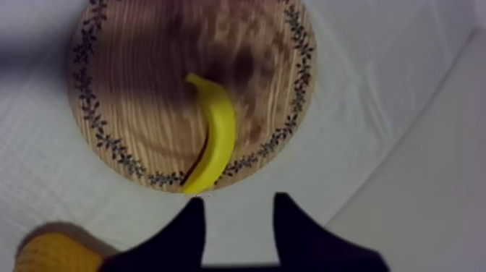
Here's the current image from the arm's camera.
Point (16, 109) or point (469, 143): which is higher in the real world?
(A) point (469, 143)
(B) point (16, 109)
A
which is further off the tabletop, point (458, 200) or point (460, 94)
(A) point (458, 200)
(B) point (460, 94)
A
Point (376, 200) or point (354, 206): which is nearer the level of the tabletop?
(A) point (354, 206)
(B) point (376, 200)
A
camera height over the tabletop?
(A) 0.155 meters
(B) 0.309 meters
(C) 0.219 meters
B
